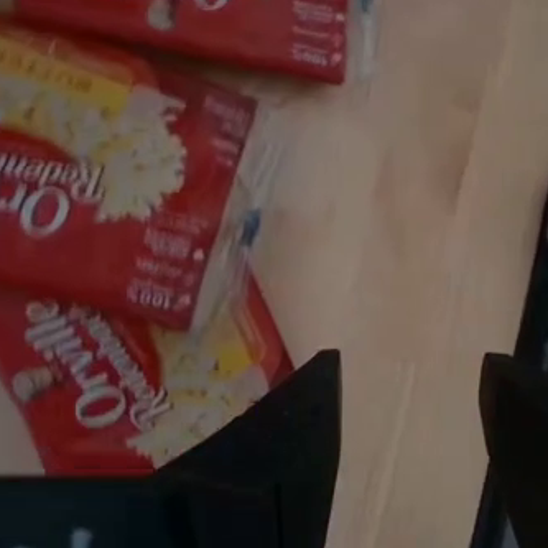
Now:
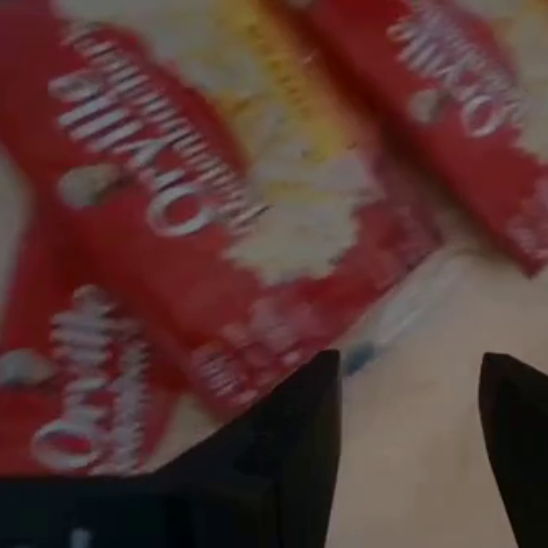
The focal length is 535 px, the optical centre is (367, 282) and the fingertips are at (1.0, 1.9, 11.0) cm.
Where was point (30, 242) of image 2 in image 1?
out of view
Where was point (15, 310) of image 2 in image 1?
out of view
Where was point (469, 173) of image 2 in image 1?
[236, 40]
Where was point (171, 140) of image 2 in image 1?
out of view
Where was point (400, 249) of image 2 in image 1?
[224, 131]
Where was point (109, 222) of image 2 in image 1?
[3, 254]
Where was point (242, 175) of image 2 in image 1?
[68, 161]
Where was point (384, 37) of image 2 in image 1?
out of view
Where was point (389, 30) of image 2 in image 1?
out of view
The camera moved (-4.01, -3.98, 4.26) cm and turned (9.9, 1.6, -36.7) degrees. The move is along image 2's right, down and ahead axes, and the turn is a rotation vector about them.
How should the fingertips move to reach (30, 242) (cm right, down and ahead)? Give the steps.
In image 1: out of view, so can't triangulate
Depth ≈ 15.0 cm
Right of the camera ≈ -9.6 cm
Down from the camera ≈ -1.1 cm
From the fingertips = (right, down, depth) − fingertips = (-9.6, -1.1, 15.0) − (1.0, 1.9, 11.0) = (-10.6, -3.0, 4.0) cm
Between the fingers? no
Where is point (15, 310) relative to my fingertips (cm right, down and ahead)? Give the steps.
In image 1: out of view, so can't triangulate
Depth ≈ 14.9 cm
Right of the camera = (x − centre x) × depth ÷ focal length = (15 − 367) × 14.9 ÷ 535 = -9.8 cm
Down from the camera = (y − centre y) × depth ÷ focal length = (310 − 282) × 14.9 ÷ 535 = 0.8 cm
From the fingertips = (right, down, depth) − fingertips = (-9.8, 0.8, 14.9) − (1.0, 1.9, 11.0) = (-10.8, -1.1, 3.9) cm
Between the fingers? no
